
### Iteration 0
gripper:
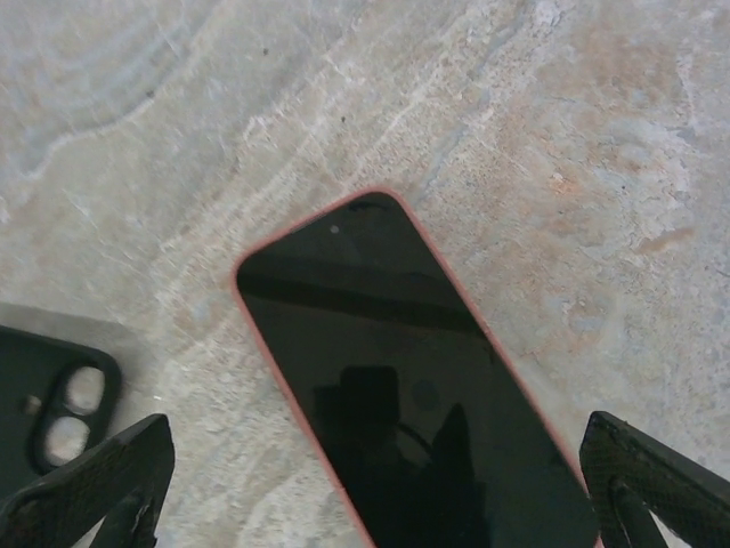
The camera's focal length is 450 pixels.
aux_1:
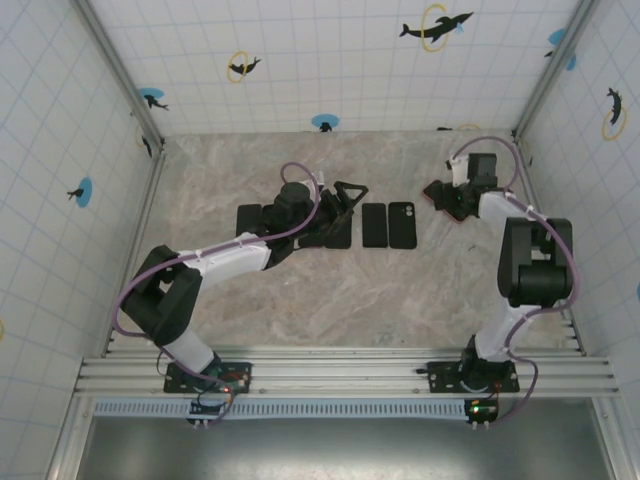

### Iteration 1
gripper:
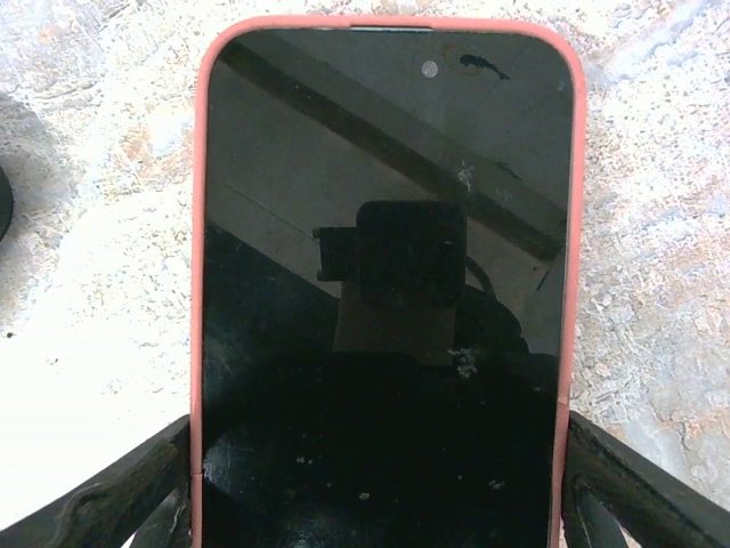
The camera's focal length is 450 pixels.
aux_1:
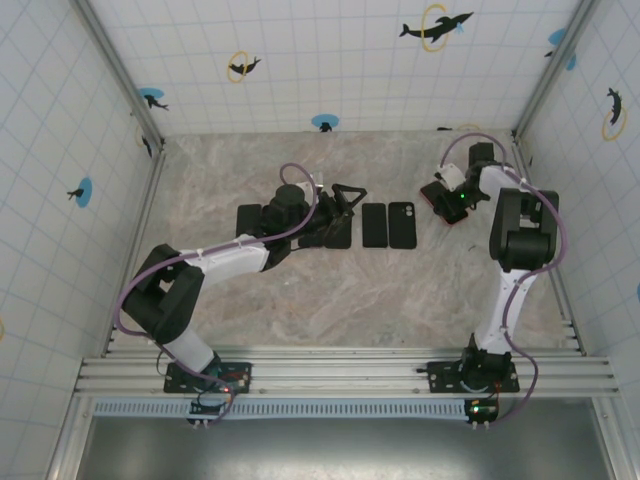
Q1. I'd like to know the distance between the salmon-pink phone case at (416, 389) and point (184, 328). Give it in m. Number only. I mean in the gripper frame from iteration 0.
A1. 0.090

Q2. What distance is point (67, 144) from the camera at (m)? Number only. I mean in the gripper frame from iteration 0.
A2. 0.188

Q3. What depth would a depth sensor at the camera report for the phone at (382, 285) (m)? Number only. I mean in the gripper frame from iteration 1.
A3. 0.083

